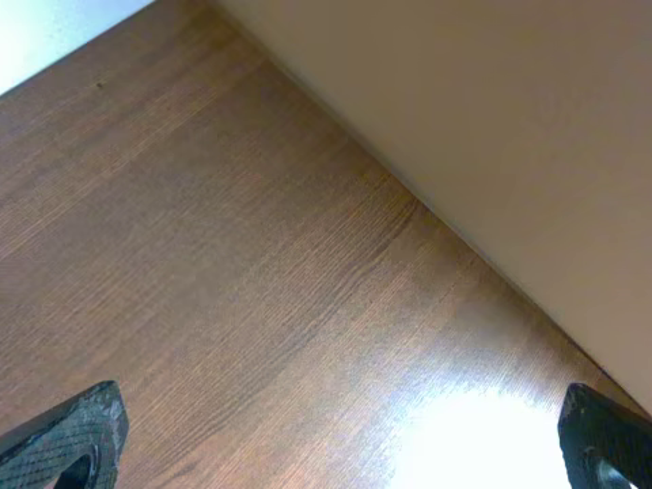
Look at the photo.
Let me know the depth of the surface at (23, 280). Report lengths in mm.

442 mm, roughly.

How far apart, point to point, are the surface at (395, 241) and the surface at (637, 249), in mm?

About 239 mm.

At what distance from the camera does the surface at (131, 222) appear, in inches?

Close to 18.6 in.

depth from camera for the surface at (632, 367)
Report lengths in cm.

Close to 46.8 cm.

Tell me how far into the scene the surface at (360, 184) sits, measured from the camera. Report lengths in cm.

That's 52.6 cm.

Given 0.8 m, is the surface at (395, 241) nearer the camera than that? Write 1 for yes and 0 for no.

1

